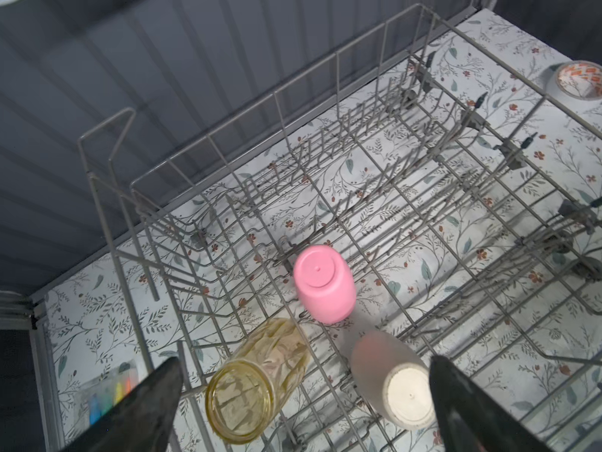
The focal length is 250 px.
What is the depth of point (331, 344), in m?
0.382
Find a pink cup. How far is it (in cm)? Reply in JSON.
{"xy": [323, 275], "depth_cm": 27.9}
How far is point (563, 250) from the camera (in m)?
0.369
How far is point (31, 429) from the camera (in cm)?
43.4
